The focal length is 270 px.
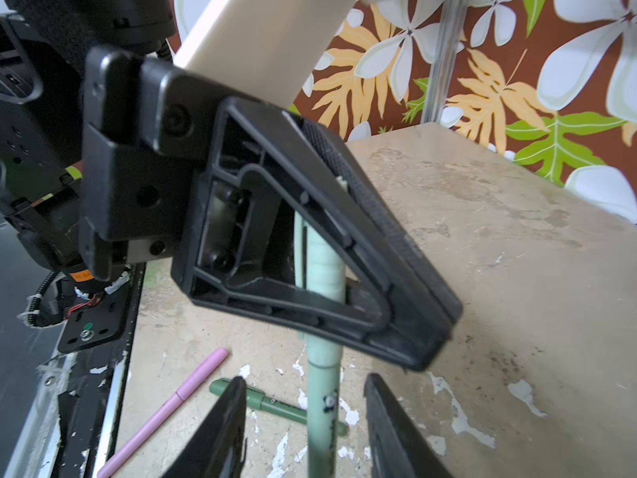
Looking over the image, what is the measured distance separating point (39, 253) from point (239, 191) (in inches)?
13.39

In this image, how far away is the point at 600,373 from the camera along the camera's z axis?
276 millimetres

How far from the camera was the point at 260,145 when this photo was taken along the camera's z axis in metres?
0.07

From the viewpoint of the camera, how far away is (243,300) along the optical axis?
3.48 inches

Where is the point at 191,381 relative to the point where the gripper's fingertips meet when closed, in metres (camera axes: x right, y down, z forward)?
(-0.125, 0.087, 0.176)

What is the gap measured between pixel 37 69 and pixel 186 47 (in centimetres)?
10.9

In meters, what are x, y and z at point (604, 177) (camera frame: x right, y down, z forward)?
(0.467, -0.095, 0.469)

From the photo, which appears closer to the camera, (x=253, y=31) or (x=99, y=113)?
(x=99, y=113)

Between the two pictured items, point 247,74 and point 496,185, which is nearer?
point 247,74

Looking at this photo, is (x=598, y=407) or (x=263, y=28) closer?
(x=263, y=28)

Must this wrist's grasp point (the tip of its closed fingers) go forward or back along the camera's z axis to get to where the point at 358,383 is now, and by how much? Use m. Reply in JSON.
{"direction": "forward", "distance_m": 0.181}

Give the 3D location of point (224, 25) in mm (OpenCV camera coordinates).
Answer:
(-29, -61, 80)

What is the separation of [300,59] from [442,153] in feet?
1.91

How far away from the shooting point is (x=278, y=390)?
274 mm

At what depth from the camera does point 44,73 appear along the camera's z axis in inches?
5.06

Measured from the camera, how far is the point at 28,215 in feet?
0.83

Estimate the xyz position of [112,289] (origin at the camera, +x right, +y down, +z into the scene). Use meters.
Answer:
(-0.286, 0.065, 0.356)

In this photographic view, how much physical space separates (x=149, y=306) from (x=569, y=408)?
1.537 feet

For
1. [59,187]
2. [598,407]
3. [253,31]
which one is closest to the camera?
[253,31]

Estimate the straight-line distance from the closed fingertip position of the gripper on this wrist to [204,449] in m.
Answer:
0.04

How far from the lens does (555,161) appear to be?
0.53 m

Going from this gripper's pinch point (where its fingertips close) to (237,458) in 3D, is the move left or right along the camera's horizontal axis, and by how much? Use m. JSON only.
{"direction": "left", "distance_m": 0.019}

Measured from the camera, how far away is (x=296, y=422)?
253mm

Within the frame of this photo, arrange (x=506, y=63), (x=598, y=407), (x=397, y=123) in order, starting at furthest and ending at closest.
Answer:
(x=397, y=123)
(x=506, y=63)
(x=598, y=407)

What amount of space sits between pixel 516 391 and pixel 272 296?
29.6 cm

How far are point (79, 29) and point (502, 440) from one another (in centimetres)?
37.2

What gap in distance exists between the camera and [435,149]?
2.036ft
